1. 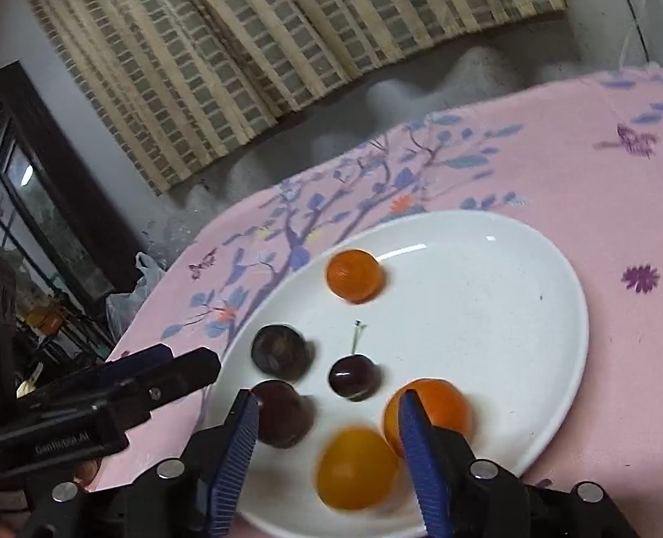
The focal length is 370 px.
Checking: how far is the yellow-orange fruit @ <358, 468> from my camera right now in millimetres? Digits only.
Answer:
140
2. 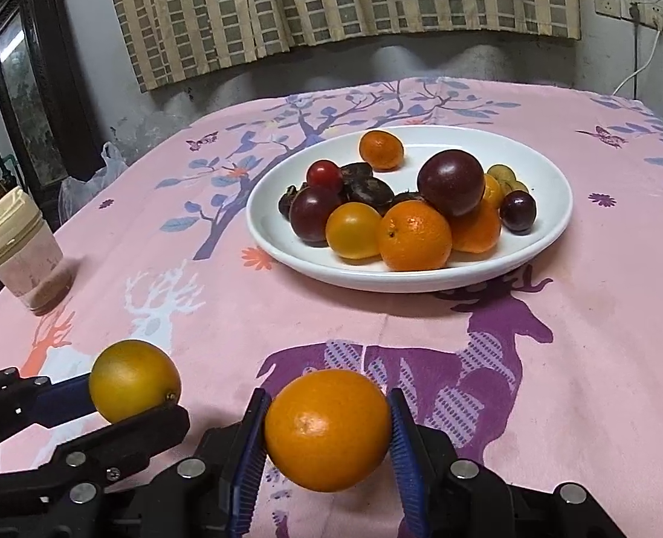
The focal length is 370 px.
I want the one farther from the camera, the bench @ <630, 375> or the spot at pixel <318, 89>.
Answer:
spot at pixel <318, 89>
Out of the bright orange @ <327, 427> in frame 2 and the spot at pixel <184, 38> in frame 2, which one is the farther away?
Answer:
spot at pixel <184, 38> in frame 2
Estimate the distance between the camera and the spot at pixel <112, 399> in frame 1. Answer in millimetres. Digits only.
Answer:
123
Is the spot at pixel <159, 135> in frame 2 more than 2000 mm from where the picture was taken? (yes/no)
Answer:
no
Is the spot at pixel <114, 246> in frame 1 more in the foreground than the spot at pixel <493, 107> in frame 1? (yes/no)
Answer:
no
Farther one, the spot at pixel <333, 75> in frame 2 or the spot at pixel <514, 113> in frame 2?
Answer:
spot at pixel <333, 75> in frame 2
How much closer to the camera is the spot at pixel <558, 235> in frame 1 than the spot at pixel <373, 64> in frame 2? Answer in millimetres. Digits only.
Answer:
758
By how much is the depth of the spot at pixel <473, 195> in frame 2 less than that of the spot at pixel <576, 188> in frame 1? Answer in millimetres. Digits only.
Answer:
70
